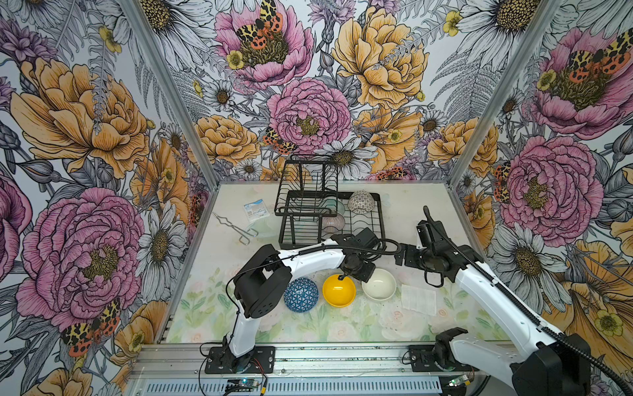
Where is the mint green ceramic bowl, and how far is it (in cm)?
(332, 205), 81.8 cm
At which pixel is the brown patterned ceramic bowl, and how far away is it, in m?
(360, 202), 1.120 m
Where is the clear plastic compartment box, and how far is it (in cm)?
(419, 300), 87.2 cm
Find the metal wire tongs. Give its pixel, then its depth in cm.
(244, 235), 104.8 cm
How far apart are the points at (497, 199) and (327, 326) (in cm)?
79.7
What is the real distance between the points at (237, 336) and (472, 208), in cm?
106.8
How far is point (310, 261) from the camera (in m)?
0.56
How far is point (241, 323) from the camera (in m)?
0.56
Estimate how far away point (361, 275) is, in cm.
78.3
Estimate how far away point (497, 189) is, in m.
0.97
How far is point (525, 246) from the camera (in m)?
0.84
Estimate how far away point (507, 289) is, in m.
0.49
